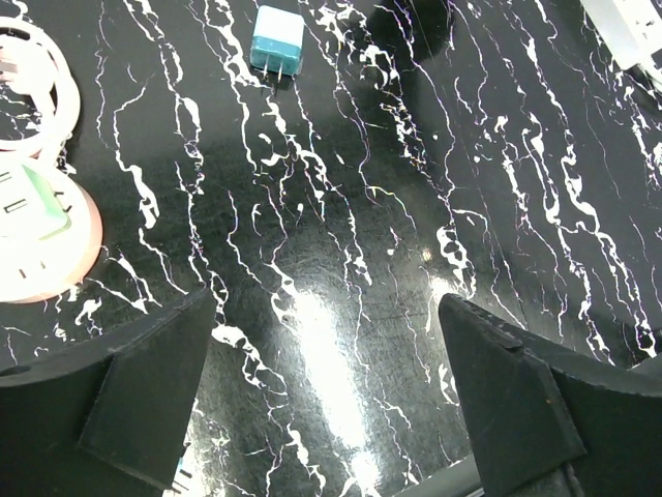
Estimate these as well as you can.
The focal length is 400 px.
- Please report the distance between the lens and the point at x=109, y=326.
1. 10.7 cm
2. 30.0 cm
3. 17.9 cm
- 2
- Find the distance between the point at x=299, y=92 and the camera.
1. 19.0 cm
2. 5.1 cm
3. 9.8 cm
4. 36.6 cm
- 4
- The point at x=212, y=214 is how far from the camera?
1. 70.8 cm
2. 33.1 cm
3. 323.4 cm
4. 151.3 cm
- 2
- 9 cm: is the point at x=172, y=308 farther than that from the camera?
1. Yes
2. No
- 1
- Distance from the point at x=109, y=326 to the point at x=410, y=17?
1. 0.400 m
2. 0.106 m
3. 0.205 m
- 1
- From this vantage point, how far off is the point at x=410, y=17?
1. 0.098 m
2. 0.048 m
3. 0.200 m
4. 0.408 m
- 4
